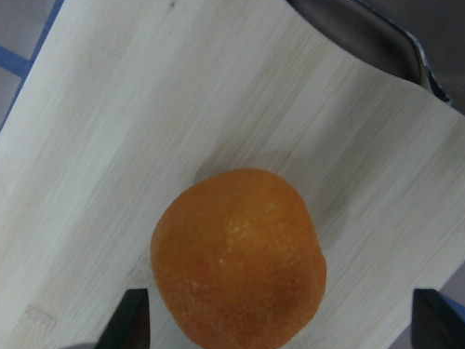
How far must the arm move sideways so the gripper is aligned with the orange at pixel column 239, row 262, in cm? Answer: Left: 1.4 cm
